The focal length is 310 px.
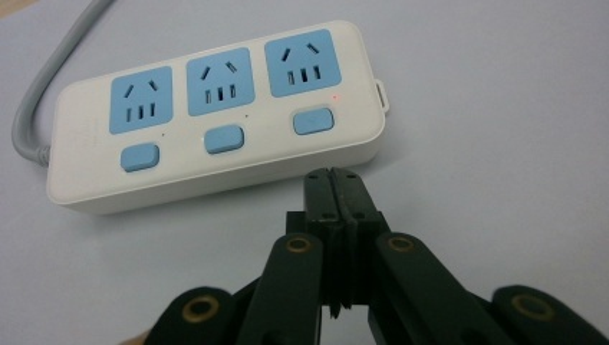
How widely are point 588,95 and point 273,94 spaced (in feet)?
0.538

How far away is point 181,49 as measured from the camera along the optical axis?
206mm

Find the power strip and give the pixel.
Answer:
(217, 117)

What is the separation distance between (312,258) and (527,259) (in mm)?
127

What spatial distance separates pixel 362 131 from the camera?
13.9 centimetres

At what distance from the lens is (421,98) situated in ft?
0.567

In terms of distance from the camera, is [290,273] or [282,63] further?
[282,63]

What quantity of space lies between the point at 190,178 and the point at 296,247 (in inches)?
3.42

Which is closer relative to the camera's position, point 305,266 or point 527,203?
point 305,266

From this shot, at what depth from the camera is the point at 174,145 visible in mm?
149

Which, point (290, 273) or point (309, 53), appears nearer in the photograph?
point (290, 273)

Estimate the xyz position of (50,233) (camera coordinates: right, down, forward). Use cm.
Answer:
(-14.4, 3.5, 17.6)

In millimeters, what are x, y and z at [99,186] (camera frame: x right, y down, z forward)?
(-98, 6, 148)

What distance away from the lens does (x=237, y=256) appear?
0.159 metres

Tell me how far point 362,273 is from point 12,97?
0.870ft

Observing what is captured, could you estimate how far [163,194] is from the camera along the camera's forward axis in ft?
0.509

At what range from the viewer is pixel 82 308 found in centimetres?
16.0

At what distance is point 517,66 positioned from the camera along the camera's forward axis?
17.2cm
